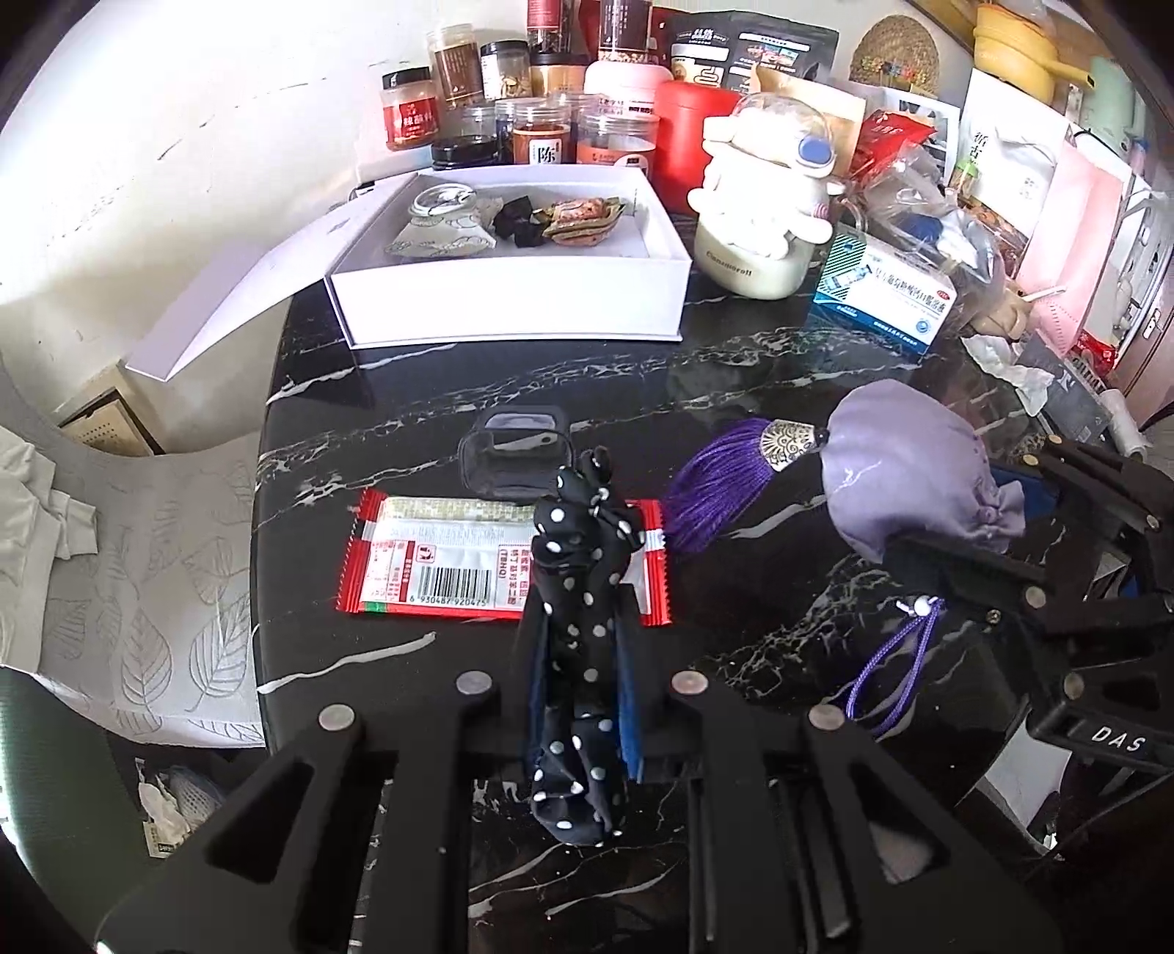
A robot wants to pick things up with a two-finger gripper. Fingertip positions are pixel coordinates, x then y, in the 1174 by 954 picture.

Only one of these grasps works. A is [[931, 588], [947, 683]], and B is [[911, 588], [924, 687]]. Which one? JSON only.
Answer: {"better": "B", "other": "misses"}

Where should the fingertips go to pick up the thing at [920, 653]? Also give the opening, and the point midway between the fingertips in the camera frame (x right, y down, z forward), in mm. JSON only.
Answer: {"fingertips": [[883, 663], [945, 622]], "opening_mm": 52, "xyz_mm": [162, 82, 160]}

